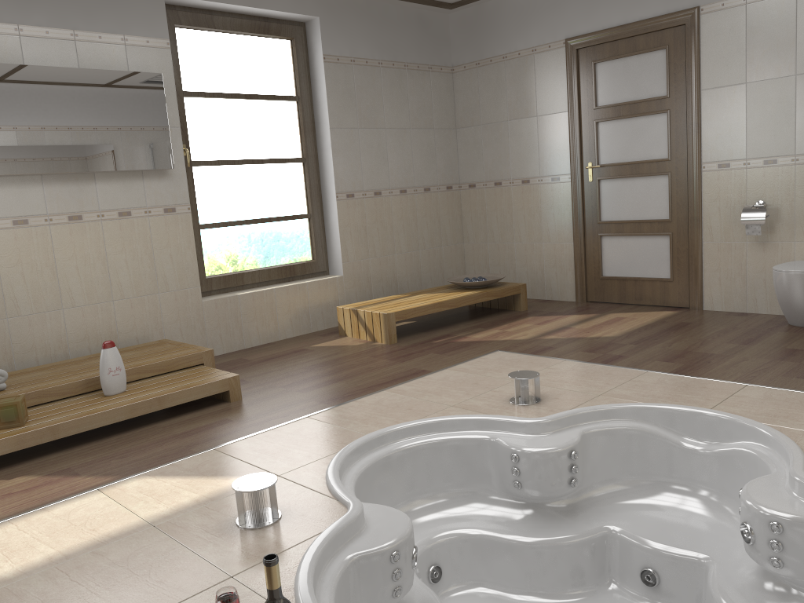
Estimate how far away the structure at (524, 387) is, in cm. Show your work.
Endpoints: (524, 370), (525, 405)
Physical size ≈ 16.8 cm
Apparent size = √((525 − 524)² + (405 − 370)²) = 35 px
Focal length ≈ 700 px
Distance from the camera = focal length × physical size / apparent size = 700 × 16.8 / 35 = 336.0 cm
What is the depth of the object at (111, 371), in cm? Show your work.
Endpoints: (107, 340), (115, 394)
Physical size ≈ 27.6 cm
Apparent size = √((115 − 107)² + (394 − 340)²) = 55 px
Distance from the camera = focal length × physical size / apparent size = 700 × 27.6 / 55 = 351.3 cm
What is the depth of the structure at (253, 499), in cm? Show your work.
Endpoints: (256, 472), (256, 528)
Physical size ≈ 18.6 cm
Apparent size = 528 − 472 = 56 px
Distance from the camera = focal length × physical size / apparent size = 700 × 18.6 / 56 = 232.5 cm
